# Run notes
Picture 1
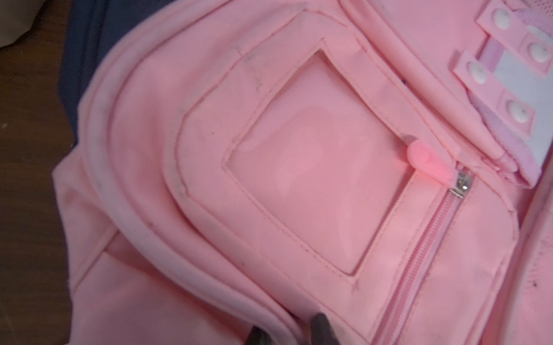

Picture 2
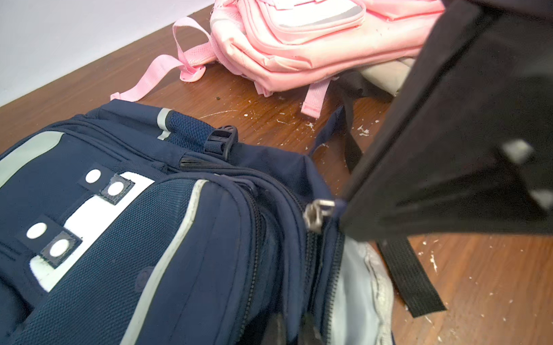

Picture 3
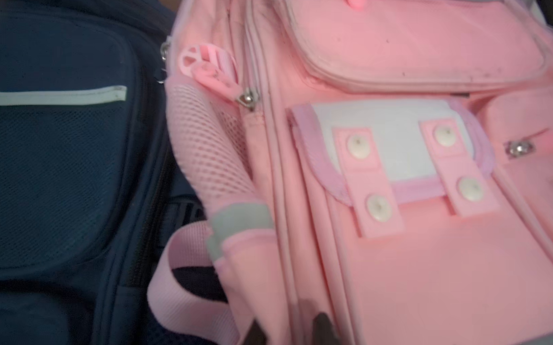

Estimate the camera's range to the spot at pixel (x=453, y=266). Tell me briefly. 0.094 m.
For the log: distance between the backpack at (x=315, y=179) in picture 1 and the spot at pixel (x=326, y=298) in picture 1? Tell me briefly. approx 0.047 m
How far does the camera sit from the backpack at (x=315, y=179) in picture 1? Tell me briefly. 0.104 m, roughly.
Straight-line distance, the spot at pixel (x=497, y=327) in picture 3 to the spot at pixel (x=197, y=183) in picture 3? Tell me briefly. approx 0.129 m
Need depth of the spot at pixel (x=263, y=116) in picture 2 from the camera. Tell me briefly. Approximately 0.300 m.
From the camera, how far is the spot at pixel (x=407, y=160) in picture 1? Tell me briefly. Somewhere near 0.114 m.
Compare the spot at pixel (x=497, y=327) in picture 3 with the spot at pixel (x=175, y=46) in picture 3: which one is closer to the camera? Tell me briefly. Looks like the spot at pixel (x=497, y=327) in picture 3.
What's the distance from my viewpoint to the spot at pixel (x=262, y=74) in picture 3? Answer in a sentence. It's about 0.121 m away.
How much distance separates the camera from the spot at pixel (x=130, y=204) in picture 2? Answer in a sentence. Its depth is about 0.154 m.
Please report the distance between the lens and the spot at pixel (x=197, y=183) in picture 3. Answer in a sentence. It's roughly 0.084 m from the lens.
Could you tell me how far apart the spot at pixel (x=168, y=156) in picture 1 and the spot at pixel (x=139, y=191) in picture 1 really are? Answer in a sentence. I'd say 0.015 m.
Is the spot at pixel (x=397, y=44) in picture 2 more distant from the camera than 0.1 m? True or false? true
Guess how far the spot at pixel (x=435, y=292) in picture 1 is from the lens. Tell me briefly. About 0.106 m.
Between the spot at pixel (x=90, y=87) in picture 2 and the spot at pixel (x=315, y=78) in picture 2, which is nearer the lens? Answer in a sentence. The spot at pixel (x=315, y=78) in picture 2 is closest.
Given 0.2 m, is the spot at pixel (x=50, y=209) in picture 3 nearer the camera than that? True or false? true
